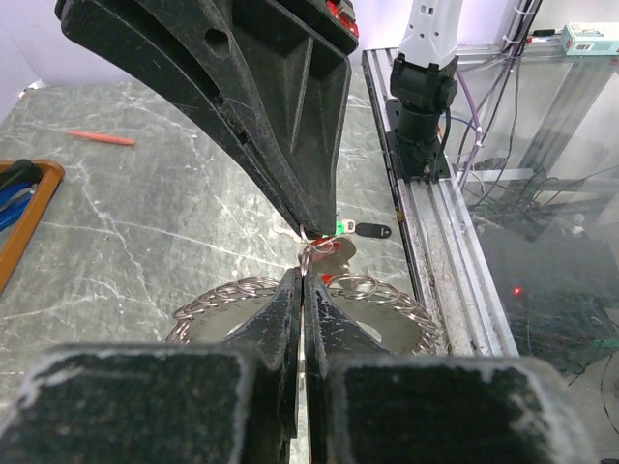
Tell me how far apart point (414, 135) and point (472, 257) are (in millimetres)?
206

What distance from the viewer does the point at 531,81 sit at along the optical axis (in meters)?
0.72

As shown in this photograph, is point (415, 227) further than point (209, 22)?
Yes

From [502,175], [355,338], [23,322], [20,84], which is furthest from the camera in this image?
[20,84]

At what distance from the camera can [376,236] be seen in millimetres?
514

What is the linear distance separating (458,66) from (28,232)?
0.84 metres

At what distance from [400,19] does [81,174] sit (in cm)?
67.1

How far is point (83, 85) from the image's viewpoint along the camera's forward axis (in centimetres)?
78.7

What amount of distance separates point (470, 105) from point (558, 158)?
162mm

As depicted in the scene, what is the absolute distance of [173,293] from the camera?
479mm

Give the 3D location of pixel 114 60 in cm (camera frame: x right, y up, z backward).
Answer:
(-7.1, 6.4, -13.7)

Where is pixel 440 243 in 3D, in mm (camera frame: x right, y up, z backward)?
(175, -11, -504)

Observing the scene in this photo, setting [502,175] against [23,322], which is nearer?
[23,322]

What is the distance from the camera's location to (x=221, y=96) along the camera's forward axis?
0.446 ft

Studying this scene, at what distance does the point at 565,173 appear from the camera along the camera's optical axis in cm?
57.2

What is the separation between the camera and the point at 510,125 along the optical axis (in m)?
0.65

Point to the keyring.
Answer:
[393, 298]

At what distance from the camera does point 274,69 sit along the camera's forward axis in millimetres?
151
